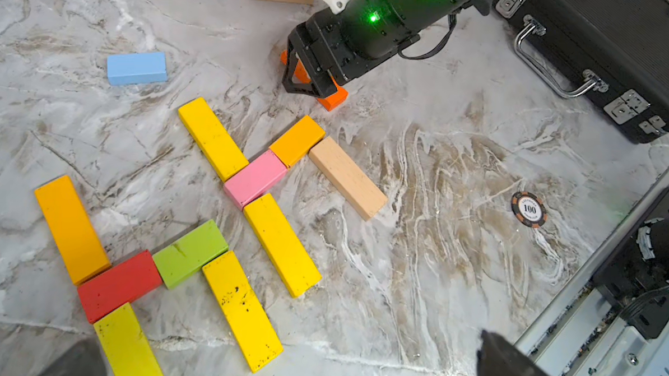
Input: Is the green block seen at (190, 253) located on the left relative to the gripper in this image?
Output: Yep
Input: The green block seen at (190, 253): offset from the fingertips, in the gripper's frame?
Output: 8.7 centimeters to the left, then 14.2 centimeters down, then 19.1 centimeters forward
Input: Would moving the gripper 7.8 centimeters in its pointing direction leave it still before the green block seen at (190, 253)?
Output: Yep
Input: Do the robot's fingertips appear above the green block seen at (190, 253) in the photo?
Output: Nope
